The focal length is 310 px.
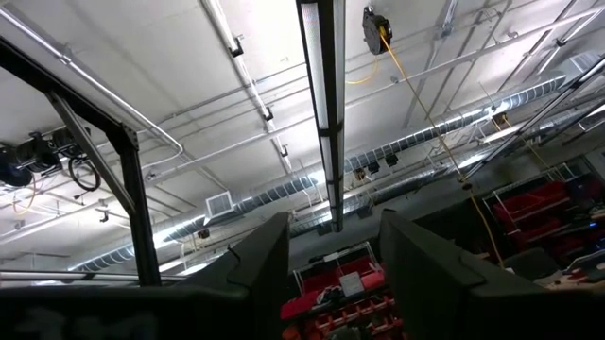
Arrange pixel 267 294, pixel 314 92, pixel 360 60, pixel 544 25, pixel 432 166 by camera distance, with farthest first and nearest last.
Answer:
pixel 432 166
pixel 544 25
pixel 360 60
pixel 314 92
pixel 267 294

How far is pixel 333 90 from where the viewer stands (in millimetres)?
1816

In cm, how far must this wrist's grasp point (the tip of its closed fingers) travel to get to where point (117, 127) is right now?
81.9

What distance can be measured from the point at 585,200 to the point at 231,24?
4.800m

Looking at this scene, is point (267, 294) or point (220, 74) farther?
point (220, 74)

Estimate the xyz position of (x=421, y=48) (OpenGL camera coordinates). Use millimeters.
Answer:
(1221, 1283, -3169)

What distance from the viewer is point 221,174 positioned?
391.3 cm

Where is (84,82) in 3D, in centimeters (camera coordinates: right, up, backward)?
(-151.7, 61.7, -209.8)

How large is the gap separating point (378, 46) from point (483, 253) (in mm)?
3634

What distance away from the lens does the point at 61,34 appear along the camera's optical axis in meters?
1.803

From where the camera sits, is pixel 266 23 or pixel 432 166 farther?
pixel 432 166

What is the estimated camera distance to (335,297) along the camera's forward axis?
2230 mm

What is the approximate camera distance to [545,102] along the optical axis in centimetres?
462.7

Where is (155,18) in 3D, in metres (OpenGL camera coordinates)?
(-0.939, 0.972, -1.922)

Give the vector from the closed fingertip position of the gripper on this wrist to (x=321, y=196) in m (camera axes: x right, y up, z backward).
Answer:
(0.304, -0.420, -5.241)

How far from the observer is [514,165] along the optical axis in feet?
17.174

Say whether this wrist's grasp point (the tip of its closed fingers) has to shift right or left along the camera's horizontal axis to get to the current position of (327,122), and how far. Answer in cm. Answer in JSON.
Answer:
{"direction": "right", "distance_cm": 15.5}

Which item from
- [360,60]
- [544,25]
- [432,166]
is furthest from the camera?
[432,166]

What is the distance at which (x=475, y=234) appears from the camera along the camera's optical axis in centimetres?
481.1

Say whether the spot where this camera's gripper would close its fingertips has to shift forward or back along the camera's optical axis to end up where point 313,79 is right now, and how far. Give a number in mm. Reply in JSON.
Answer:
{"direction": "forward", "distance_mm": 1610}

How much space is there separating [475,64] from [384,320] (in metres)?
3.229

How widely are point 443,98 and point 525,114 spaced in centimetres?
173.6

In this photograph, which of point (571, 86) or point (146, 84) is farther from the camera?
point (571, 86)

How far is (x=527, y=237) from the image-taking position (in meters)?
4.241

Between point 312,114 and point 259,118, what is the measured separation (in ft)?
2.061

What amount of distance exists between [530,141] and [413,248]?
20.823 feet

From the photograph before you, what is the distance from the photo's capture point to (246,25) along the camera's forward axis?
2213 mm
